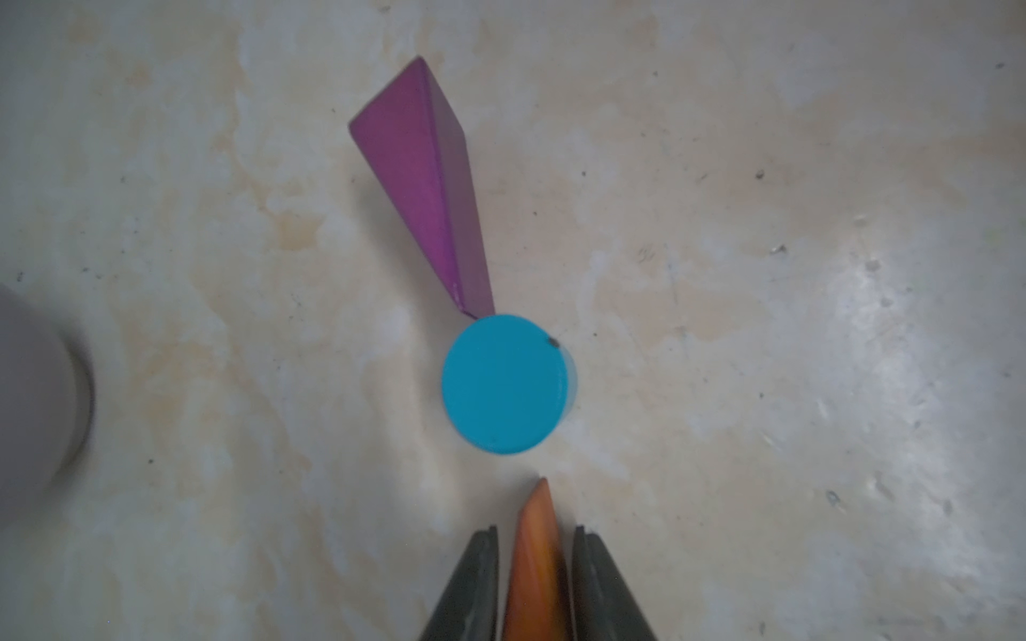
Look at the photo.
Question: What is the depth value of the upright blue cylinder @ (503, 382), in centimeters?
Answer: 7.8 cm

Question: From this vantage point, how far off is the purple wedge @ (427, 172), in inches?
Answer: 3.4 in

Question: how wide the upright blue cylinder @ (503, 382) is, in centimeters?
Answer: 2.9 cm

